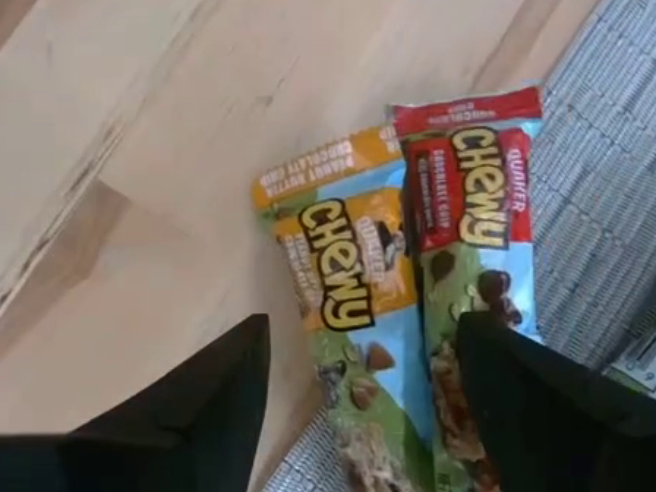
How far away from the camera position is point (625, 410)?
0.063m

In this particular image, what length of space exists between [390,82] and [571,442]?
0.109 meters

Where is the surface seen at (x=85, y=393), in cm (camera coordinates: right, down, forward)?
(-6.4, 3.9, 12.4)

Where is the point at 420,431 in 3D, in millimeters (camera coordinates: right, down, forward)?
(22, 44, 114)

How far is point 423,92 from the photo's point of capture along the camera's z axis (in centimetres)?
14.3

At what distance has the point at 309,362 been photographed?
0.130 metres

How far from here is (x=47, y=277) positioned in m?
0.126

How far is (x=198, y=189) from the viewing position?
0.436 feet

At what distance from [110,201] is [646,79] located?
0.167m

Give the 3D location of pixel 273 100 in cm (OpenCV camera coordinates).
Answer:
(-1.6, -4.2, 13.8)

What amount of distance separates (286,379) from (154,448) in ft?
0.268

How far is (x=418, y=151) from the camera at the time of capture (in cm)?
11.9

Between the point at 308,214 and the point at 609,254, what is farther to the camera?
the point at 609,254

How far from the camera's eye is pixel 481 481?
0.356ft

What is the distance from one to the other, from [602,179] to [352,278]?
87 millimetres

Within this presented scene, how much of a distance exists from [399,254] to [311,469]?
0.063m

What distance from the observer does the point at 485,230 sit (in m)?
0.113

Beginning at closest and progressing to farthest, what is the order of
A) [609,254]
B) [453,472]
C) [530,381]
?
[530,381]
[453,472]
[609,254]

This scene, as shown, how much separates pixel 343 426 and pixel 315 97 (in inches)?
3.58

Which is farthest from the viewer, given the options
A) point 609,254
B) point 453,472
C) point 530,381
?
point 609,254

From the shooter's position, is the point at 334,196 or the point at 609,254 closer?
the point at 334,196

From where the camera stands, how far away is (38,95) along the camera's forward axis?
0.131 m
